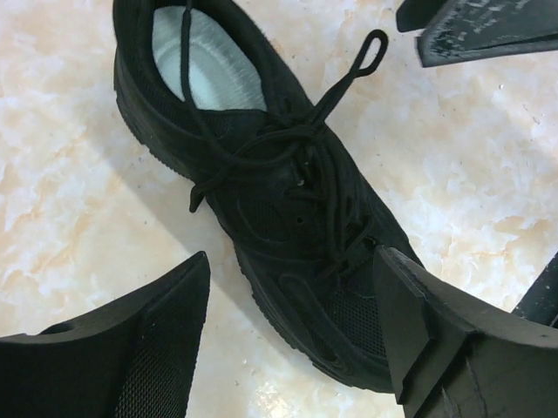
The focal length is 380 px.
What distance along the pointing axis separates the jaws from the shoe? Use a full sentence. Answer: The axial distance from the jaws to the shoe is 2.6 in.
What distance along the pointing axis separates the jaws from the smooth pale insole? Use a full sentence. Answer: The axial distance from the jaws to the smooth pale insole is 3.7 in.
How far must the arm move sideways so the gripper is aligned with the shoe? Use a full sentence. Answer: I need to move sideways to line up with the shoe, and the move is 1.4 in to the left.
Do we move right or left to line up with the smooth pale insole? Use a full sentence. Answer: To line up with the smooth pale insole, the gripper must shift left.
